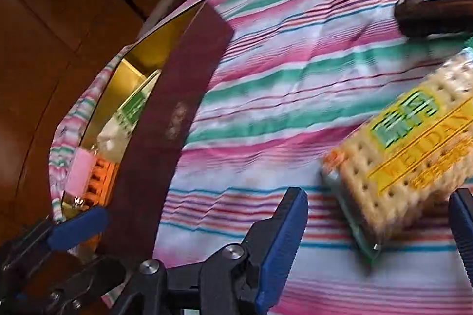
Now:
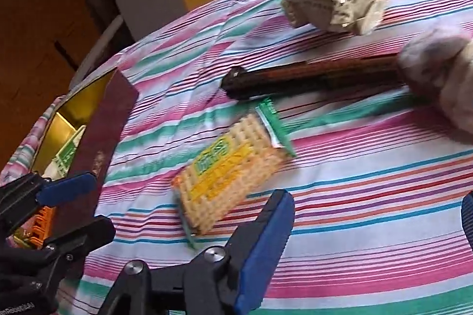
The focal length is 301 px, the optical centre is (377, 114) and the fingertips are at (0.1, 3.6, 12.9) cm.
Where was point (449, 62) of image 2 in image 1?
out of view
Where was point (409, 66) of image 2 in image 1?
out of view
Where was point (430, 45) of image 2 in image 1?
out of view
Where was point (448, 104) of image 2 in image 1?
out of view
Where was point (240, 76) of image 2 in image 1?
[423, 4]
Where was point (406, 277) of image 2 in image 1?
out of view
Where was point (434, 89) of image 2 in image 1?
out of view
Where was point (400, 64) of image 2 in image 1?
out of view
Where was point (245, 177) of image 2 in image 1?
out of view
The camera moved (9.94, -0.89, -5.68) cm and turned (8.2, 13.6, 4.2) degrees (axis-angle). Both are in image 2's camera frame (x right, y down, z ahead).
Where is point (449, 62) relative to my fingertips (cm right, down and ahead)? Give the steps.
In image 1: out of view, so can't triangulate
Depth by eye: about 16.2 cm
Right of the camera: about 4.0 cm
Down from the camera: about -2.9 cm
Offset = (right, down, depth) - fingertips = (4.0, -2.9, 16.2) - (0.1, 3.6, 12.9) = (3.9, -6.5, 3.3) cm
Is that point where the fingertips would close? no
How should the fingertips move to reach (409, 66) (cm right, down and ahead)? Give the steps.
In image 1: out of view, so can't triangulate
Depth by eye: about 18.0 cm
Right of the camera = (x - centre x) * depth / focal length = (409 - 377) * 18.0 / 301 = 1.9 cm
Down from the camera = (y - centre y) * depth / focal length = (66 - 114) * 18.0 / 301 = -2.9 cm
Offset = (right, down, depth) - fingertips = (1.9, -2.9, 18.0) - (0.1, 3.6, 12.9) = (1.8, -6.5, 5.1) cm
Is that point where the fingertips would close? no
